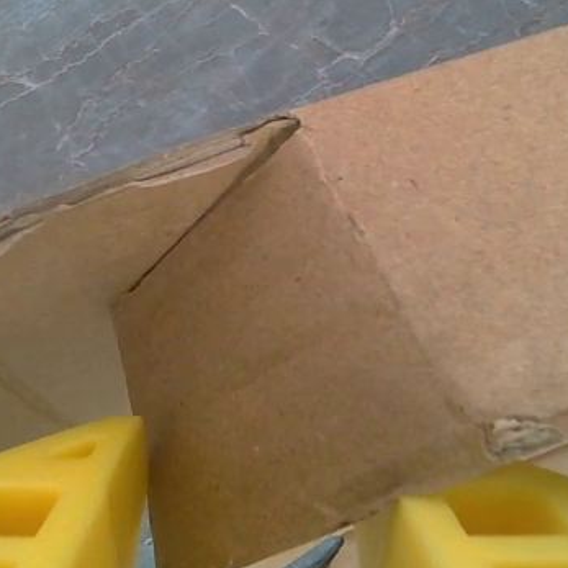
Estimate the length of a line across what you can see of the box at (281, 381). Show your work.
Real size ~ 4.9 cm
Edges: (198, 143), (333, 528)
Size in pixels = sqrt((333 - 198)**2 + (528 - 143)**2) = 408 px
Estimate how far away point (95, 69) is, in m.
0.28
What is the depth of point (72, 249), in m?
0.09
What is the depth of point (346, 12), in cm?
29.5
